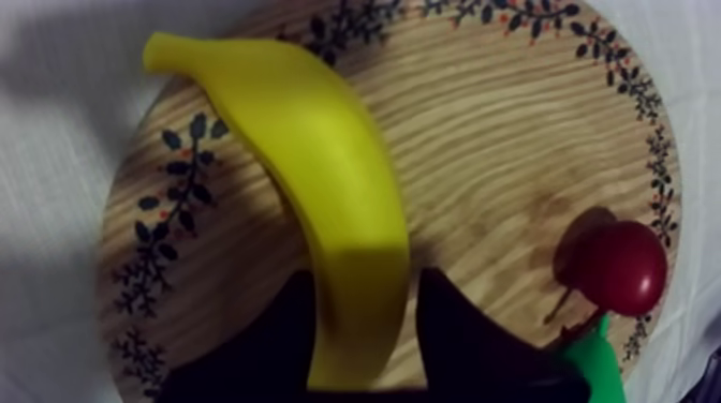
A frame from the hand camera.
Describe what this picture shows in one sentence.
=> A yellow banana and red cherry-like fruit with a green leaf-like piece lie on a round wooden board decorated with dark leaves and red dots, with dark gripper fingers at the bottom edge.
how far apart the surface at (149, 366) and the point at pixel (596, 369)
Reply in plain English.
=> Estimated: 21.7 centimetres.
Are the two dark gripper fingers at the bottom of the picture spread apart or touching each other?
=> Spread apart
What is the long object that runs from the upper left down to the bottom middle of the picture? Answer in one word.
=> Banana
